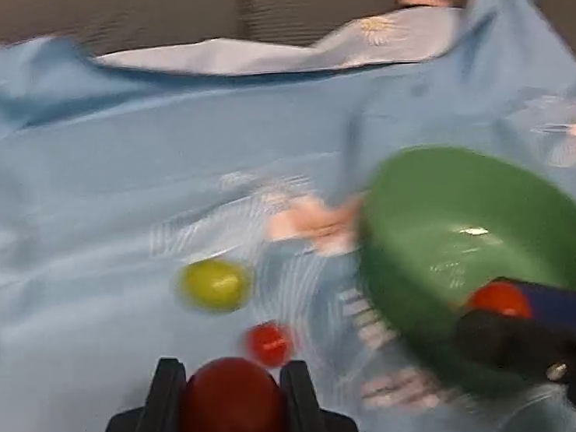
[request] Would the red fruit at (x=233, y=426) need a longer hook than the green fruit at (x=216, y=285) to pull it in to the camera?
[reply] No
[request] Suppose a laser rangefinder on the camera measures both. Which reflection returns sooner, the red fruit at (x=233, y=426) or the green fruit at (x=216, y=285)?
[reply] The red fruit
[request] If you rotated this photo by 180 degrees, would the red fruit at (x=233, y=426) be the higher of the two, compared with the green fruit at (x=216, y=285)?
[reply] Yes
